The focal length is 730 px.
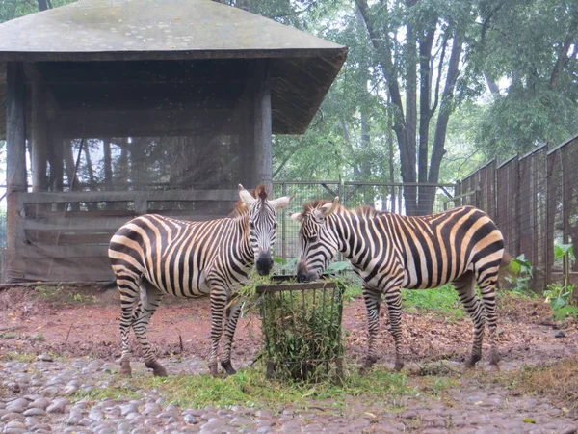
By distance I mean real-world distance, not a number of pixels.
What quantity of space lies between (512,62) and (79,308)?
48.0ft

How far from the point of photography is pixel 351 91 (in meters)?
24.5

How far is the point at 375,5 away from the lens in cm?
2433

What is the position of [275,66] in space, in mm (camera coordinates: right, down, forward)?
(-230, -2486, 11984)

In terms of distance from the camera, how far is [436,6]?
838 inches

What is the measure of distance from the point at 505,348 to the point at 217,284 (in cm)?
357

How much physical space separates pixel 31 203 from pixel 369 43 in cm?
1469

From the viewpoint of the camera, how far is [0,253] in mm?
16859

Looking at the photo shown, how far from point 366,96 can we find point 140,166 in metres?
14.0

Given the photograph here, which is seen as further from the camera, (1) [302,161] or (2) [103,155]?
(1) [302,161]

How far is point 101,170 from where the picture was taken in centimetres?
1190

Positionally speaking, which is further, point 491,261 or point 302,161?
point 302,161

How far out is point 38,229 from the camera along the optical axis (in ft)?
37.0

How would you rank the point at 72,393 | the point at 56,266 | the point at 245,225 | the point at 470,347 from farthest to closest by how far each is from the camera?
the point at 56,266
the point at 470,347
the point at 245,225
the point at 72,393

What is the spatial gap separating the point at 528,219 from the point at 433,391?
7822mm

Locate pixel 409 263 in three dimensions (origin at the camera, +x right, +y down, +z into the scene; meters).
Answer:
(1.24, 0.48, 7.48)

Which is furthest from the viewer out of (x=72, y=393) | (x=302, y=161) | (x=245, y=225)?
(x=302, y=161)

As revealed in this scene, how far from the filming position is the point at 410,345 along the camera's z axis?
28.1 ft

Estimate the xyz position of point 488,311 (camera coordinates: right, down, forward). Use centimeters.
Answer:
(211, 100, 769)

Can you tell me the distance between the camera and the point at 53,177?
11906 mm

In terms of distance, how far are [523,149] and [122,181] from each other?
1356cm

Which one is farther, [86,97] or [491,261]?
[86,97]

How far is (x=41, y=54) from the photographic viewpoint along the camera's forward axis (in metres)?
10.3
